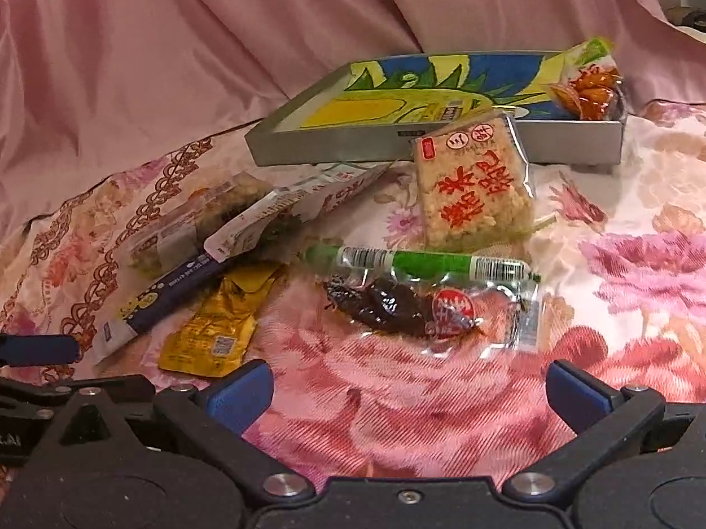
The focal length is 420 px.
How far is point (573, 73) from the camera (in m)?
0.351
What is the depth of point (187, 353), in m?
0.223
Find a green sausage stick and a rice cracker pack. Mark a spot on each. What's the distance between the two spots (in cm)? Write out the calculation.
Green sausage stick: pixel (421, 261), depth ≈ 24.0 cm
Rice cracker pack: pixel (470, 183), depth ≈ 26.4 cm
Offset in the image plane ≈ 5.9 cm
Depth offset = 26.4 − 24.0 = 2.4 cm
Total distance = √(offset in the image plane² + depth offset²) = √(5.9² + 2.4²) = 6.4 cm
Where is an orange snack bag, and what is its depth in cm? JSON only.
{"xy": [587, 89], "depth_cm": 32.6}
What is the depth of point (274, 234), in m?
0.286
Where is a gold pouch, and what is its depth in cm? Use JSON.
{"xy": [215, 326], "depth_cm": 23.5}
